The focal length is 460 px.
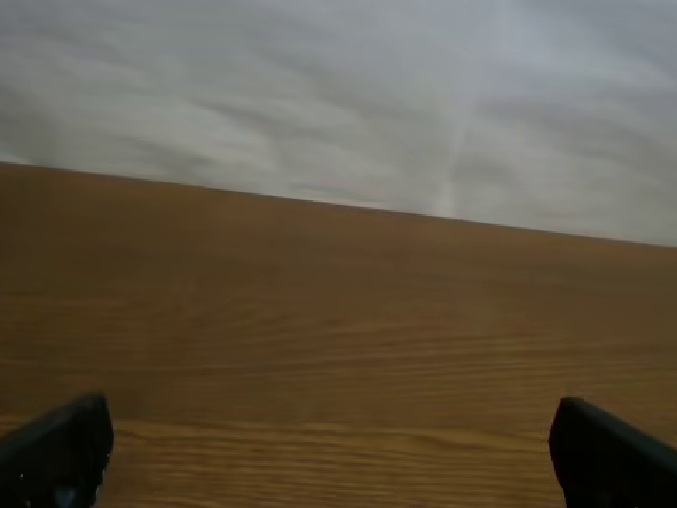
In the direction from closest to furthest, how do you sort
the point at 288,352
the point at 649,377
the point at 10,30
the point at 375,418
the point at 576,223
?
the point at 375,418, the point at 288,352, the point at 649,377, the point at 10,30, the point at 576,223

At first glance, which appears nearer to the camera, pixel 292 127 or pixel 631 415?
pixel 631 415

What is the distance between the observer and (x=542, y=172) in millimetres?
669

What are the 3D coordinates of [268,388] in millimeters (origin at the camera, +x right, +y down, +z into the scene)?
(-51, 99, 333)

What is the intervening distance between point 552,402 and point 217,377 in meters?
0.269

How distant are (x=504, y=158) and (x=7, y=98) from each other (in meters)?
0.646

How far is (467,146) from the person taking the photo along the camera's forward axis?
0.636m

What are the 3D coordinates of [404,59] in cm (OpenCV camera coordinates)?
(8.1, -24.0, 56.9)

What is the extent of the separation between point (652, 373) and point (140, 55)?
0.645 meters

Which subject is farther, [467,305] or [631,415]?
[467,305]

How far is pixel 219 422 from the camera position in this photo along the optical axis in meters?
0.299

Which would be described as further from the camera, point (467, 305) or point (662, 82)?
point (662, 82)

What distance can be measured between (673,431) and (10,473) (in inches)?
17.90

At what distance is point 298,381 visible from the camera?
0.344 metres

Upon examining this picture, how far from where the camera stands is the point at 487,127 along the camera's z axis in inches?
24.58

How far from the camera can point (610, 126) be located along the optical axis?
0.644 m

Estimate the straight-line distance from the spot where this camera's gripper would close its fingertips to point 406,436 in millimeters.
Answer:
246

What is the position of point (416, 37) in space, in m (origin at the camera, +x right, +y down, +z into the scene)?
(0.095, -0.263, 0.558)

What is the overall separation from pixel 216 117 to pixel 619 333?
0.531m

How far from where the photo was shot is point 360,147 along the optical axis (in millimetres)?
620

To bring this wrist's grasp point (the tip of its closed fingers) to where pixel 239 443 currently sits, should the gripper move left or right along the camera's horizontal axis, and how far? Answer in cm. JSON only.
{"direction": "left", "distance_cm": 6.1}

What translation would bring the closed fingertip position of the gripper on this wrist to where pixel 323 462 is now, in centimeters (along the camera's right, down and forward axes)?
(-0.7, 9.6, 19.2)

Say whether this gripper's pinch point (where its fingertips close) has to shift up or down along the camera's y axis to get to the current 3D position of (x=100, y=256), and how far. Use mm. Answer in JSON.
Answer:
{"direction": "up", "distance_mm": 34}

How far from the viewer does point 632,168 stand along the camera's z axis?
68.2 cm

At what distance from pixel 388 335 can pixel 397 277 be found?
106mm

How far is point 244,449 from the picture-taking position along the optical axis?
286 millimetres

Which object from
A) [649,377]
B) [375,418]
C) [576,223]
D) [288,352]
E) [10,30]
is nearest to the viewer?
[375,418]
